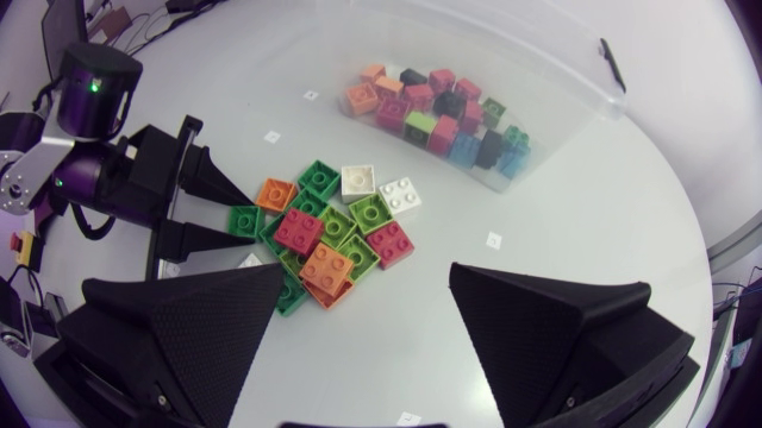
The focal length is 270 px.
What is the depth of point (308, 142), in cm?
31.0
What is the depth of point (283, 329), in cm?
21.6
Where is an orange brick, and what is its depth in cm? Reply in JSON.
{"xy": [279, 190], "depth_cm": 25.5}
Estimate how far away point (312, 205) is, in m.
0.248
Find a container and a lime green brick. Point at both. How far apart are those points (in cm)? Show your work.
Container: pixel (514, 45), depth ≈ 13.0 cm
Lime green brick: pixel (355, 250), depth ≈ 24.0 cm
Difference across the image ≈ 17.4 cm
Depth difference = 24.0 - 13.0 = 11.0 cm
Total distance = √(difference across the image² + depth difference²) = √(17.4² + 11.0²) = 20.6 cm
